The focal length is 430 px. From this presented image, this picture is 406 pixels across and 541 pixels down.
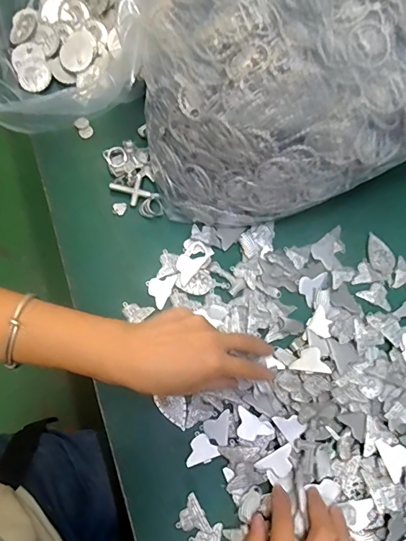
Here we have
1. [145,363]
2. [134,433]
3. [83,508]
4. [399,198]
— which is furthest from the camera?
[399,198]

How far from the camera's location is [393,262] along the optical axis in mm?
466

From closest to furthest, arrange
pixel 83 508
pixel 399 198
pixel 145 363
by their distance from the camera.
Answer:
pixel 145 363 < pixel 83 508 < pixel 399 198

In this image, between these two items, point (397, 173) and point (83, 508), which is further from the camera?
point (397, 173)

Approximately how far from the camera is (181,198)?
0.441 m

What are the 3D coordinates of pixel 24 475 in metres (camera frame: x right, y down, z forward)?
(-0.194, 0.223, 0.431)

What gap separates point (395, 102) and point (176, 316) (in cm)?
23.0

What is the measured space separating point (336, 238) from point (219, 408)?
214mm

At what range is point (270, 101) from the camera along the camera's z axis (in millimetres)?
353

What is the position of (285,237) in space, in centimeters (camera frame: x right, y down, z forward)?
(8.3, -3.0, 46.7)

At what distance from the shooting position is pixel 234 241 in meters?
0.458

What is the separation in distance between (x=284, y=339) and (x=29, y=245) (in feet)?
3.269

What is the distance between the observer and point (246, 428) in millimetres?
376

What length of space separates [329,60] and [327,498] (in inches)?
13.96

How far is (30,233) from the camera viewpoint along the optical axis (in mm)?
1226

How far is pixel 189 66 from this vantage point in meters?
0.367

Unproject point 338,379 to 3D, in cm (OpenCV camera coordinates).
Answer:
(12.2, 10.1, 39.9)

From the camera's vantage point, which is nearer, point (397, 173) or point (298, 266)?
point (298, 266)

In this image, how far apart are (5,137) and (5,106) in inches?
32.02

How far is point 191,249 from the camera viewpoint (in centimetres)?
44.6

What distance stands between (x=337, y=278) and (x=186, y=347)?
193 mm

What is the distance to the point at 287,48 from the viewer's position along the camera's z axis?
0.364 m
